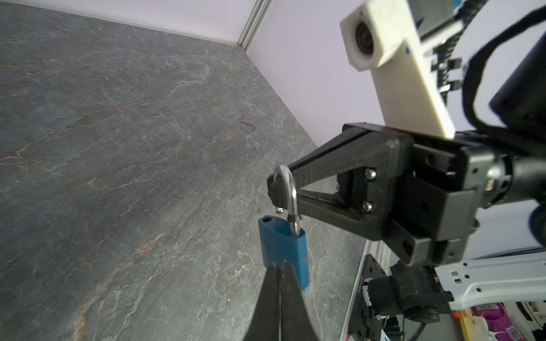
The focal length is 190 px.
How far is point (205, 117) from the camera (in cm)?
40.1
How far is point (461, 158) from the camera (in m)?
0.092
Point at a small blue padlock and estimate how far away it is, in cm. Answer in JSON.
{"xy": [283, 238], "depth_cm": 11.7}
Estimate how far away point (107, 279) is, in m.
0.202
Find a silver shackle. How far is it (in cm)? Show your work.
Position in the image: (281, 169)
Endpoints: (279, 165), (299, 228)
Apparent size = √((299 - 279)² + (228 - 165)²) = 66 px
True size ≈ 3.7 cm
Distance from the camera = focal length × true size / apparent size = 190 × 3.7 / 66 = 10.7 cm
